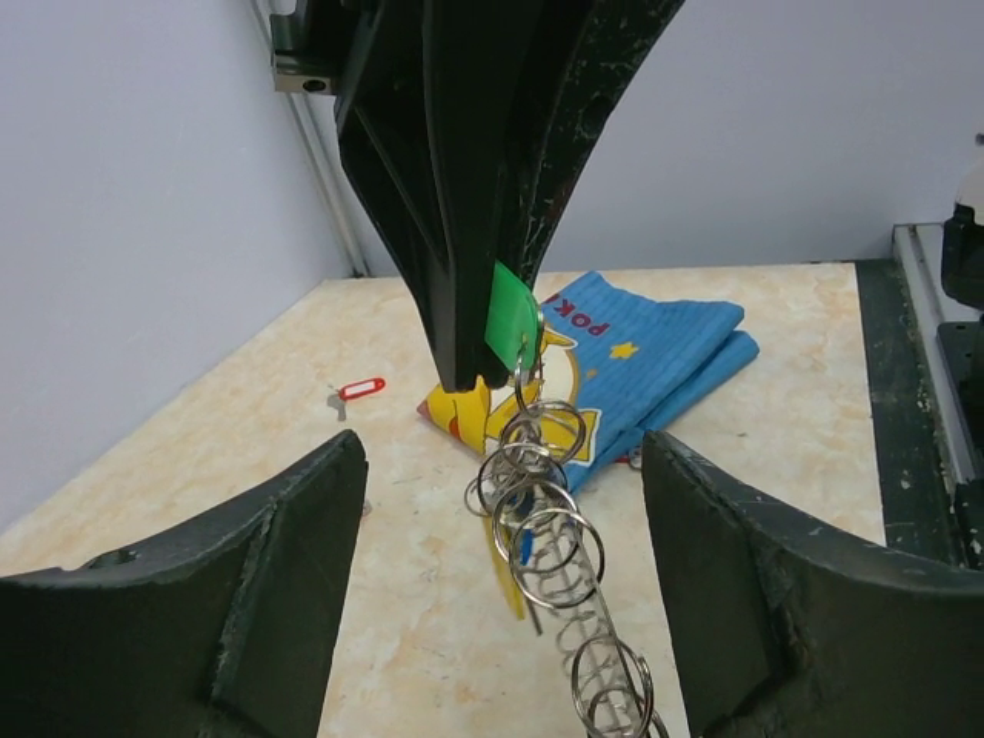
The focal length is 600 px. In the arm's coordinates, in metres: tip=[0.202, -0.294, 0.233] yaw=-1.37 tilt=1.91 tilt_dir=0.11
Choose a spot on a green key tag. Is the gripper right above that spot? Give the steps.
Green key tag: at (514, 326)
Going straight down, the gripper lands at: (516, 485)
Gap right in the image ≈ 0.010 m
Gap up in the image ≈ 0.008 m
Image right, in the arm's axes = (cos(yaw), sin(yaw)) = (cos(-1.37), sin(-1.37)) = (0.199, -0.980)
Image up, in the arm's axes = (-sin(yaw), cos(yaw)) = (0.980, 0.199)
Move = gap right × image right + gap up × image up = 0.010 × (0.199, -0.980) + 0.008 × (0.980, 0.199) = (0.010, -0.008) m
New position = tip + move = (0.202, -0.294) + (0.010, -0.008) = (0.212, -0.302) m
Distance to move = √(0.010² + (-0.008)²) = 0.013 m
Lined up (within 0.02 m)? 0.013 < 0.02, so yes
